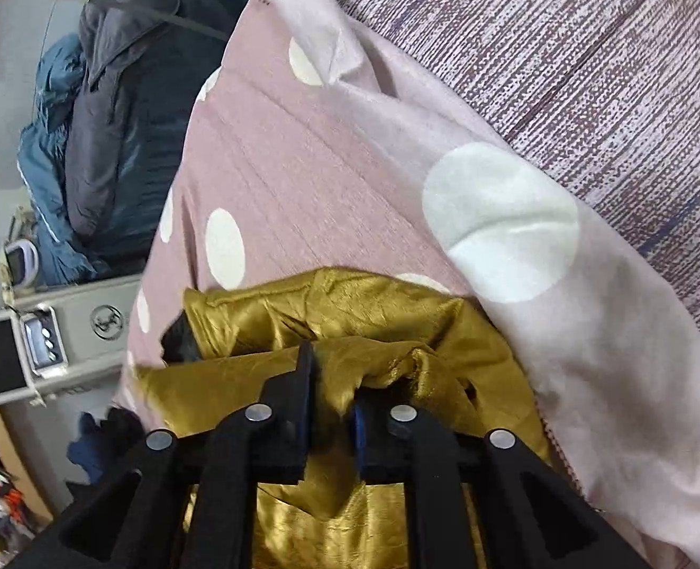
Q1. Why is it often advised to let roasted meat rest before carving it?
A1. Resting helps the meat hold on to more of its juices when it is cut.

Q2. The spot at (445, 396) and the spot at (140, 425): which is further from the camera?
A2. the spot at (140, 425)

Q3. how much further is the gold garment at (328, 315) than the spot at (482, 126) from the cam
[cm] Roughly is fine.
A3. around 5 cm

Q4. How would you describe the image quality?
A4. The picture is fairly soft and a little grainy, though the main shapes and colours are still clear.

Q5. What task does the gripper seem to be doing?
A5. Handling or folding shiny cloth

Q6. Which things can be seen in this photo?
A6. There is a black gripper, shiny gold fabric, a pink cloth with pale dots, a streaked purple and white surface, dark and blue fabric, and a whitish object with a round dark emblem.

